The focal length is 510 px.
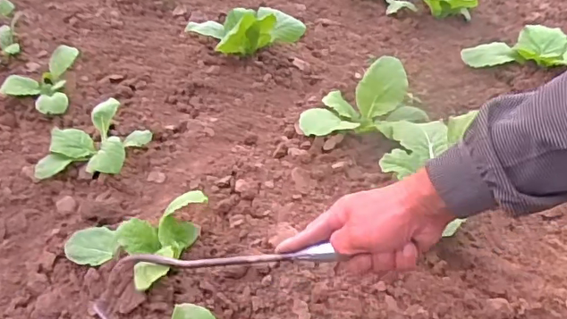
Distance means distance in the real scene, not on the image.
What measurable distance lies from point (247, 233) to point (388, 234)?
0.238 meters

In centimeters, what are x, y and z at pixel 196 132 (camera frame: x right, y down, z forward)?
(-14.0, -4.3, 82.5)

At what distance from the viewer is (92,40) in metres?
1.128

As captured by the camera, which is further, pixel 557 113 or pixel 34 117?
pixel 34 117

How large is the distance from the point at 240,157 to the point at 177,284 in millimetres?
238

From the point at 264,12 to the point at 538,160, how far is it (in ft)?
2.339

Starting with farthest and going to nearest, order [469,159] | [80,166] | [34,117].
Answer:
[34,117] > [80,166] > [469,159]

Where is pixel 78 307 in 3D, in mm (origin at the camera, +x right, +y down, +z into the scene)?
(-241, 174, 603)

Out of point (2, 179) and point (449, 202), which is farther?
point (2, 179)

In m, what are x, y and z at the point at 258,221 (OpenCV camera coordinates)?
(-0.032, 0.079, 0.659)

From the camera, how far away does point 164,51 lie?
1065mm

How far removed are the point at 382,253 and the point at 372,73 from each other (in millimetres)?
389

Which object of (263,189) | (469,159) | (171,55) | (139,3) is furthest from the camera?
(139,3)

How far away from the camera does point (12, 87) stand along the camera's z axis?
92.8cm

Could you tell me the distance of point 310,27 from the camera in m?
1.093

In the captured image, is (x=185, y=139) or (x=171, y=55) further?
(x=171, y=55)

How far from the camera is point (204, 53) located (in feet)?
3.362

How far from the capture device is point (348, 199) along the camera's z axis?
19.08 inches

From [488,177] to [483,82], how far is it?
0.522 m

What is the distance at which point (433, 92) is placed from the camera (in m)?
0.884

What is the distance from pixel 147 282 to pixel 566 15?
0.987m

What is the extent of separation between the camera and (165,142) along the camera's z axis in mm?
824

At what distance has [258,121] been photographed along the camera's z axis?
857 millimetres
